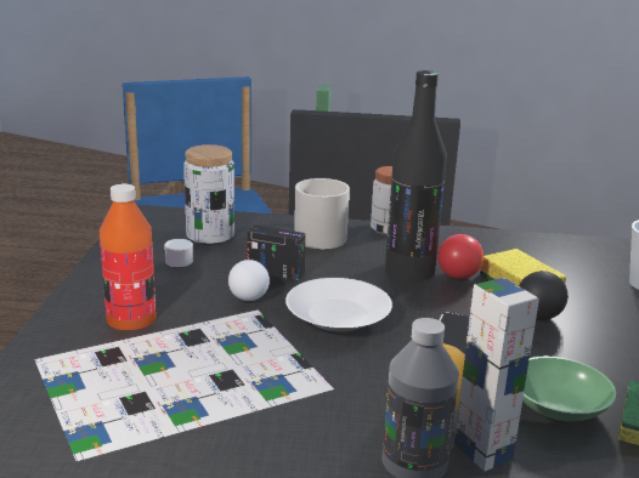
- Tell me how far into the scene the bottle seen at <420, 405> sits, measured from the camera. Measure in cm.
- around 76.1 centimetres
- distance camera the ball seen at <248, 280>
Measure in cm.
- around 109.8 centimetres
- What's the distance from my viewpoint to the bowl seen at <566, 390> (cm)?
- around 94.9 centimetres
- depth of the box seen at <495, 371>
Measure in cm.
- around 77.4 centimetres
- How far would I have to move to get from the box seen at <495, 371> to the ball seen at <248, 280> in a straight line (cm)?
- around 42.2 centimetres
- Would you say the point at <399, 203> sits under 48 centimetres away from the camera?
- no
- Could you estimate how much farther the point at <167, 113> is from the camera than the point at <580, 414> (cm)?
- around 176.8 centimetres
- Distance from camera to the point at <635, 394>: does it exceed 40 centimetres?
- yes
